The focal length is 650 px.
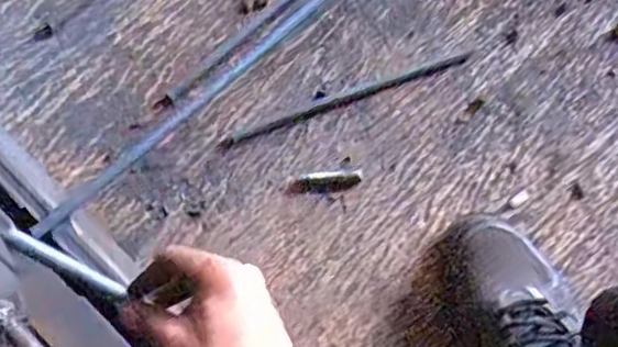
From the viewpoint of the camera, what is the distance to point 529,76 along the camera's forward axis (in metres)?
0.705

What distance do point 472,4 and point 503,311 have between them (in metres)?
0.355

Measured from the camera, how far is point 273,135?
68.5cm

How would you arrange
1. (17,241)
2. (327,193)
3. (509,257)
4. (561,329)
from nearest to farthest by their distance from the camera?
(17,241) < (561,329) < (509,257) < (327,193)

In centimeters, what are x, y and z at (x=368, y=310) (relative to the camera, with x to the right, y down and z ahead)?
(5.8, 13.3, 63.0)

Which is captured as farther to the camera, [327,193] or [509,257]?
[327,193]

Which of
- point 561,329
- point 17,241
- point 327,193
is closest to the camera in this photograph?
point 17,241

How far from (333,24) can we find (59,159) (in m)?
0.327

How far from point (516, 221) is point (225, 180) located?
29.6 cm

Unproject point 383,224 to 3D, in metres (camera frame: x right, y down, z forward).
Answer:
(0.075, 0.052, 0.656)

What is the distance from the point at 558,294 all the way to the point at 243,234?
11.83 inches

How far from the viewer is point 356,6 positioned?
2.374ft

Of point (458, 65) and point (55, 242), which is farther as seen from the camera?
point (458, 65)

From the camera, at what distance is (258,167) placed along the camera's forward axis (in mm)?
673

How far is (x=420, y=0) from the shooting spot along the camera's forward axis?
72.6cm

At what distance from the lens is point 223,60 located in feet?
2.318

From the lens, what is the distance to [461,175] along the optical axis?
0.670 m

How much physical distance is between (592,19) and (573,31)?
29 mm

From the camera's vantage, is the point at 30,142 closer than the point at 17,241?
No

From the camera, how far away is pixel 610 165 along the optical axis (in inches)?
26.50

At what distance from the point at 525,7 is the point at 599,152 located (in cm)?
18.1

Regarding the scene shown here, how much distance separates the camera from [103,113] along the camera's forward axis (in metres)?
0.693

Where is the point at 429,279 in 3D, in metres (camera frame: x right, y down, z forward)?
(0.115, 0.102, 0.622)
